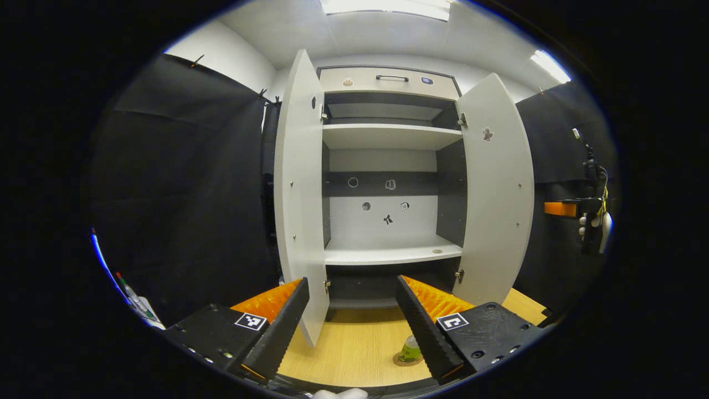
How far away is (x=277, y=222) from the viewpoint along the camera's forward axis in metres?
0.236

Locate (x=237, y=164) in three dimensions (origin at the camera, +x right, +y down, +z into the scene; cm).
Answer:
(-65.8, -23.8, 79.7)

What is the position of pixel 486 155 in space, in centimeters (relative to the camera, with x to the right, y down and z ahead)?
(34.2, -14.2, 37.4)

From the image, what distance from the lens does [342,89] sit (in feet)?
1.494

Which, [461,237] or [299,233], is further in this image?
[461,237]

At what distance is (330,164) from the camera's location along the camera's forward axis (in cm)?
70.2

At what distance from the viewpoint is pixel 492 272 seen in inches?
12.99

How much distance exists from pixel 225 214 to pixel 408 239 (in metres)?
0.891

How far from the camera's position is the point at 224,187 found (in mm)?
719

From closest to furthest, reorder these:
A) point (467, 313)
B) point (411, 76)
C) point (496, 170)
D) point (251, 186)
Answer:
point (467, 313) < point (496, 170) < point (411, 76) < point (251, 186)

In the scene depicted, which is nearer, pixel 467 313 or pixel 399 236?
pixel 467 313

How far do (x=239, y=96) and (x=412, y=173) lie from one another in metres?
1.058

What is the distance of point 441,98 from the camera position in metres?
0.469

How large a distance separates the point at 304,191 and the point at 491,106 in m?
0.518

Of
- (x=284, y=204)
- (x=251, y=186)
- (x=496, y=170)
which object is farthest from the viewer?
(x=251, y=186)

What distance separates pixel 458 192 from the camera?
55.7cm

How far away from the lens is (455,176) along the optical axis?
0.577 m

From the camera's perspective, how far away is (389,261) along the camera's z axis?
48.0cm

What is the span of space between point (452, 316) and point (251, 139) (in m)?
1.165

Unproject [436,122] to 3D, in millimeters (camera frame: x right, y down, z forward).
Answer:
(336, -392, 649)

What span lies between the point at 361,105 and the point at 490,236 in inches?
24.99

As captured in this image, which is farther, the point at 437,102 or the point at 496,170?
the point at 437,102

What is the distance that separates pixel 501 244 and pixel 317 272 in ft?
1.493
